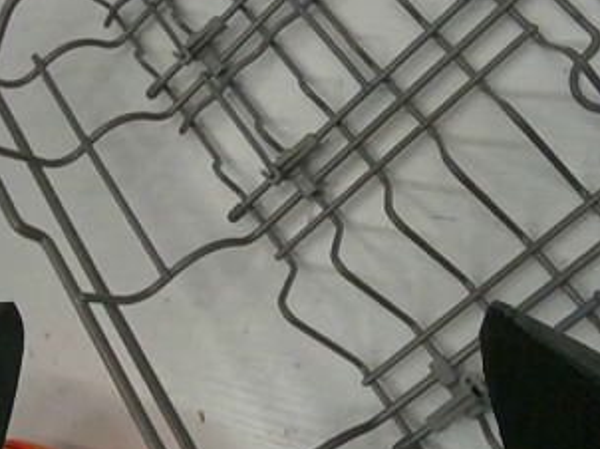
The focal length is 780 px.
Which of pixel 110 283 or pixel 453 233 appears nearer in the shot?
pixel 453 233

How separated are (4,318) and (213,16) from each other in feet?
0.956

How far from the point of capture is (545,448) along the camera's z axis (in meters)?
0.118

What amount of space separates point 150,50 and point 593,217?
240 millimetres

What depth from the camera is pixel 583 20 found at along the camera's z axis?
318 mm

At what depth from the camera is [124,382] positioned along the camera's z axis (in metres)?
0.304

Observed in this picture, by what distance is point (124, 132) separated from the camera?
42.0cm

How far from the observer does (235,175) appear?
38.3 cm

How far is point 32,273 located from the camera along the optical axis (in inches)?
17.20

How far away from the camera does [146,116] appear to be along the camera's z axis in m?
0.407

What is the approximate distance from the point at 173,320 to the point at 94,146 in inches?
4.37

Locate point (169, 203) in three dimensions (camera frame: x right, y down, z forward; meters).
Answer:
(-0.067, -0.011, 0.400)

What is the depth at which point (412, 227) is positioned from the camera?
341mm

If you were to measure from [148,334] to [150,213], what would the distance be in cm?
6.3

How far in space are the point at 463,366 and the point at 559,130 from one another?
4.04 inches

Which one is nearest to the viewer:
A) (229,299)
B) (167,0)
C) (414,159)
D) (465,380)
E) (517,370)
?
(517,370)

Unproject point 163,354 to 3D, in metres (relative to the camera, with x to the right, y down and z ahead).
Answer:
(-0.069, 0.065, 0.391)

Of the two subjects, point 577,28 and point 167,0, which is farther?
point 167,0

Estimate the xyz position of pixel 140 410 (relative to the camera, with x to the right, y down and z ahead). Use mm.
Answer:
(-62, 71, 299)

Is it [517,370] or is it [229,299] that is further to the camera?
[229,299]

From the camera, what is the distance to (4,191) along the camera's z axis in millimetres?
325

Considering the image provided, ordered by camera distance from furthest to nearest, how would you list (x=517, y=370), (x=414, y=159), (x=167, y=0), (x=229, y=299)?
(x=167, y=0), (x=229, y=299), (x=414, y=159), (x=517, y=370)

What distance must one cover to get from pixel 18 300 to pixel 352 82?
9.00 inches
